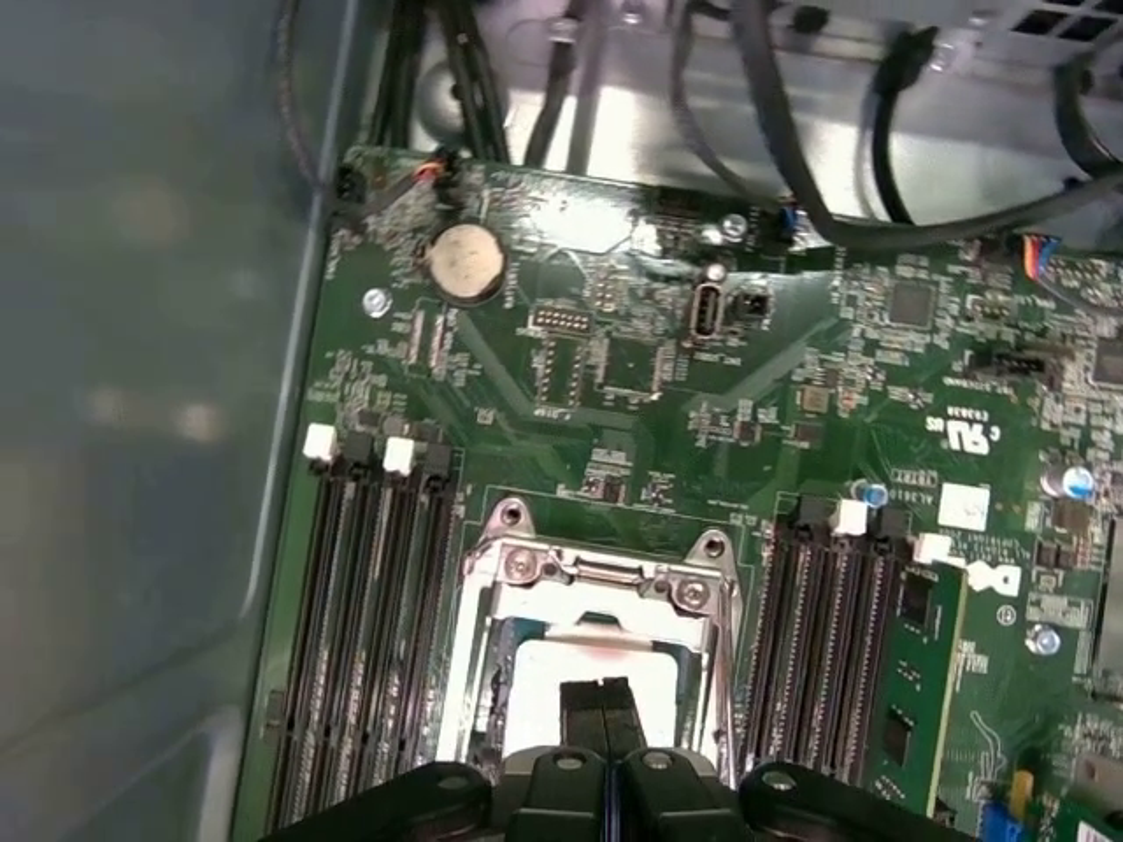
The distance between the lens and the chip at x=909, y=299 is 19.2 cm.
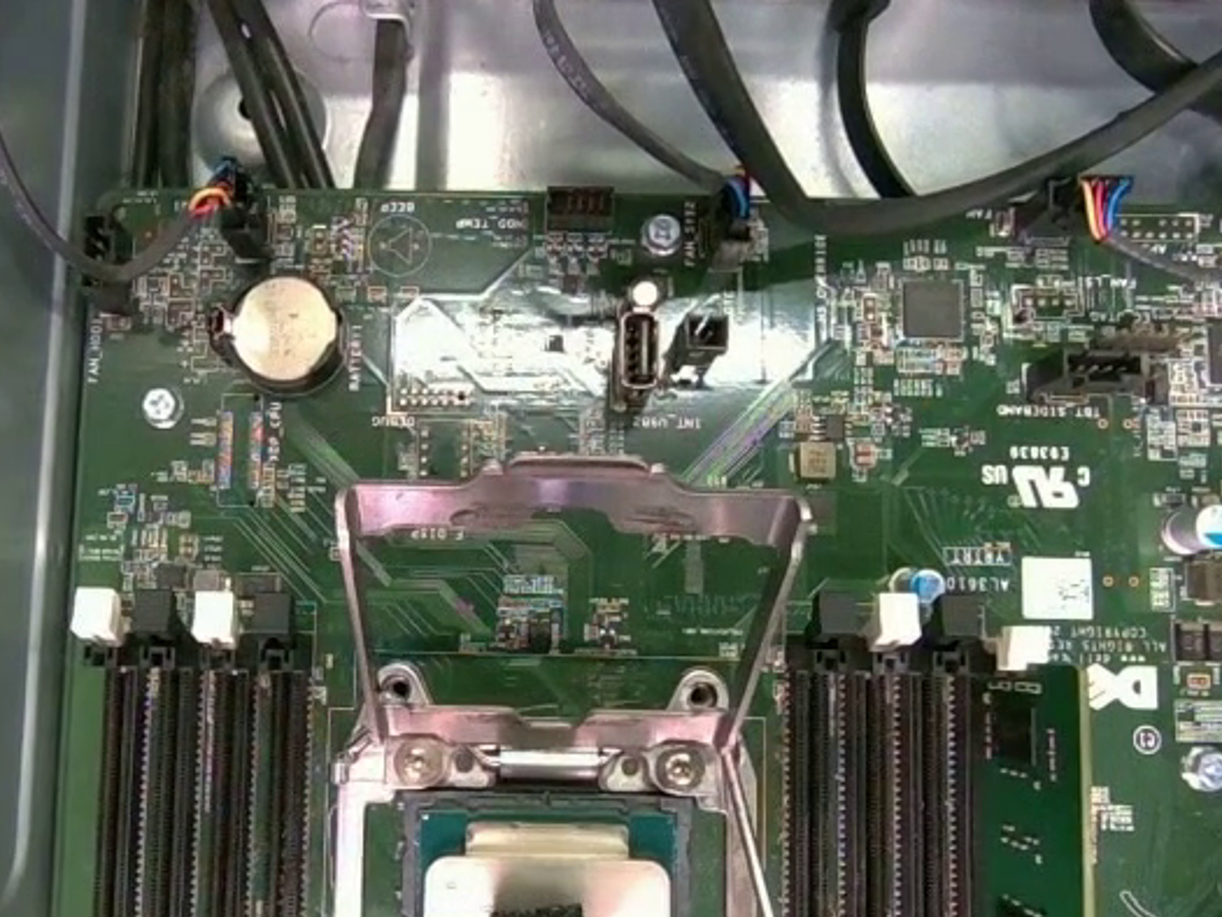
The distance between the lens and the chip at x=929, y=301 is 17.5 cm.
